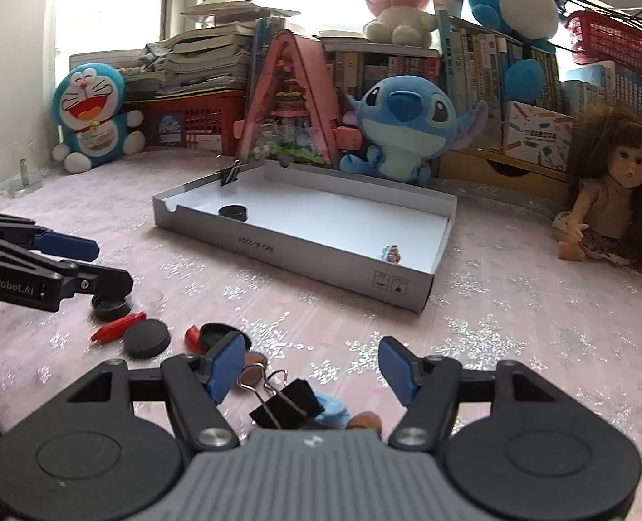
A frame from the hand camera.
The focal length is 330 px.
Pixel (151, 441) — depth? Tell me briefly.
Roughly 2.0 inches from the viewpoint.
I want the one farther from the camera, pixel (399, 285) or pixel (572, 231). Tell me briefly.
Pixel (572, 231), I'd say.
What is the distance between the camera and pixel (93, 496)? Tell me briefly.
Looks like 1.3 inches.
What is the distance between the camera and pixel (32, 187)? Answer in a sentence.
Pixel (32, 187) sits about 18.8 inches away.
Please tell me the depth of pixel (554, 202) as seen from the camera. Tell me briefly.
Somewhere near 18.4 inches.
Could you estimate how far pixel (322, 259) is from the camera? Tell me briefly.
Looks like 10.7 inches.
